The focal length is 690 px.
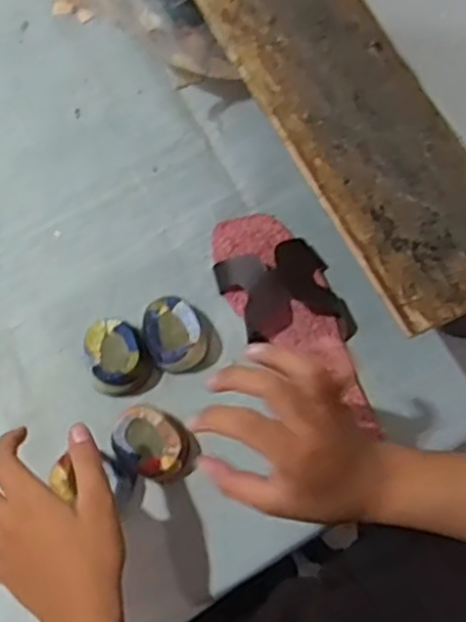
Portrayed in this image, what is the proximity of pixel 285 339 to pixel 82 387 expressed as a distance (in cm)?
18.1

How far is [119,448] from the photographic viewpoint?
1.785ft

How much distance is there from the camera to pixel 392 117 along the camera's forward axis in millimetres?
591

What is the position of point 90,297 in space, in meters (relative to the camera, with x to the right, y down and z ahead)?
(-0.128, -0.013, 0.624)

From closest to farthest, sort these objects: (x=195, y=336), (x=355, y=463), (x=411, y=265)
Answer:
(x=355, y=463), (x=411, y=265), (x=195, y=336)

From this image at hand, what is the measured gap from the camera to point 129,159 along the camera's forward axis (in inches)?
25.84

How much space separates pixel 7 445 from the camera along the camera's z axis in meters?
0.47

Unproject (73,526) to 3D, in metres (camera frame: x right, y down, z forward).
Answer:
(-0.101, 0.135, 0.444)

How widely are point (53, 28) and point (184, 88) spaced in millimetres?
156

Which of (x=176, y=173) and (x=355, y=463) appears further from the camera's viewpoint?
(x=176, y=173)

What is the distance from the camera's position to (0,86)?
0.68 m

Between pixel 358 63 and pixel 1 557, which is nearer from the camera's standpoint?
pixel 1 557

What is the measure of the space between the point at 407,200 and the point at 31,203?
13.57 inches

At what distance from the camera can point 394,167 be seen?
21.62 inches

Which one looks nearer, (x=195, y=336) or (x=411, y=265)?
(x=411, y=265)

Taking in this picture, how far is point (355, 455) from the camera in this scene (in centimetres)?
42.5

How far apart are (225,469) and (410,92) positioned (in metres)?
0.41

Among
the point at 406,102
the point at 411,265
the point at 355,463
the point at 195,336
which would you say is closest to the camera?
the point at 355,463

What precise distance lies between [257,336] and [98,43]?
346mm

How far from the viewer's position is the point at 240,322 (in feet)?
1.99

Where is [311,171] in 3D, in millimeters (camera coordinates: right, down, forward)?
(54, -97, 476)

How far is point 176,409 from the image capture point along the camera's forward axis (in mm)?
596

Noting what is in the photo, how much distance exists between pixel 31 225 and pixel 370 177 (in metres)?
0.32
